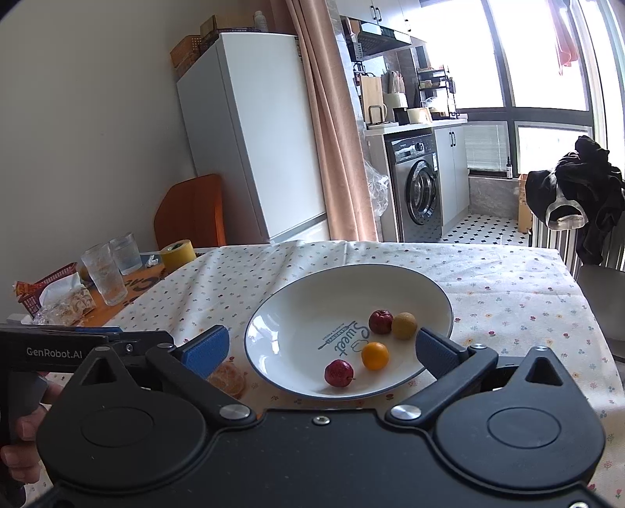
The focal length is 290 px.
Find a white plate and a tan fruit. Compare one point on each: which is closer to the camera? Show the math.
White plate: at (304, 312), depth ≈ 34.5 cm
Tan fruit: at (404, 325), depth ≈ 27.1 cm
Compare the depths: 27.1 < 34.5
Answer: tan fruit
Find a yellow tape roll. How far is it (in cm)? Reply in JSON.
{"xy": [178, 254], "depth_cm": 59.1}
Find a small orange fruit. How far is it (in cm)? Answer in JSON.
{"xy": [375, 356], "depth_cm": 24.2}
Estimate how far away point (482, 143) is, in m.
2.30
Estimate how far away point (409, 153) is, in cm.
169.4
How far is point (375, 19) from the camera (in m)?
1.48
